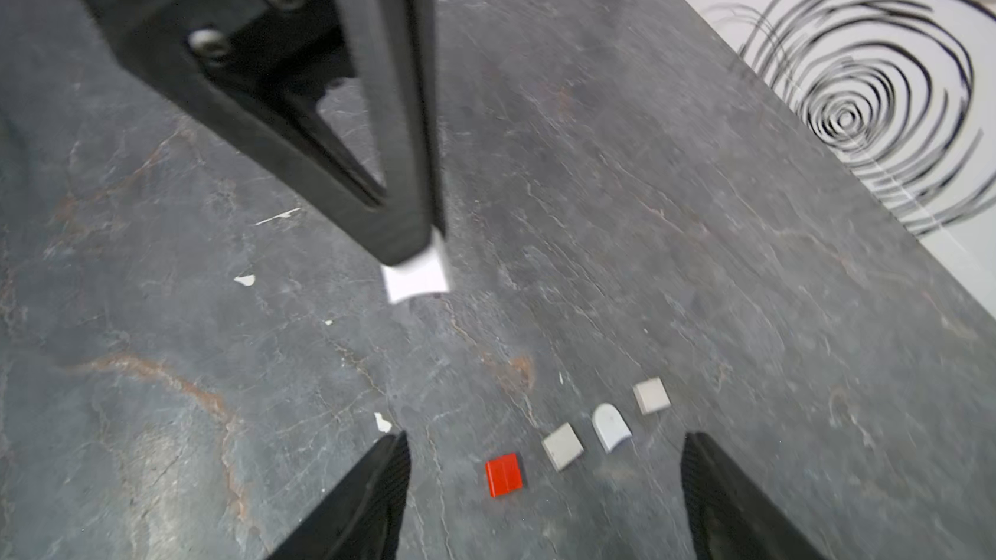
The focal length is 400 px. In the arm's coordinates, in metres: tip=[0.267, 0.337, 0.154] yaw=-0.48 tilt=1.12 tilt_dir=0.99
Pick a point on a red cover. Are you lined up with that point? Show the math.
Red cover: pixel (503, 474)
Going straight down, the gripper lands at: (492, 502)
Gap right in the picture: about 0.004 m
Gap up in the picture: about 0.011 m
Picture right, in the arm's axes = (cos(yaw), sin(yaw)) = (cos(-0.48), sin(-0.48)) = (0.887, -0.462)
Picture up, in the arm's axes = (-sin(yaw), cos(yaw)) = (0.462, 0.887)
Move = gap right * picture right + gap up * picture up = 0.004 * (0.887, -0.462) + 0.011 * (0.462, 0.887) = (0.009, 0.008) m
Target = tip + move = (0.267, 0.337) + (0.009, 0.008) = (0.276, 0.345) m
Distance to move = sqrt(0.009^2 + 0.008^2) = 0.012 m
Lined up (within 0.02 m)? 0.012 < 0.02, so yes
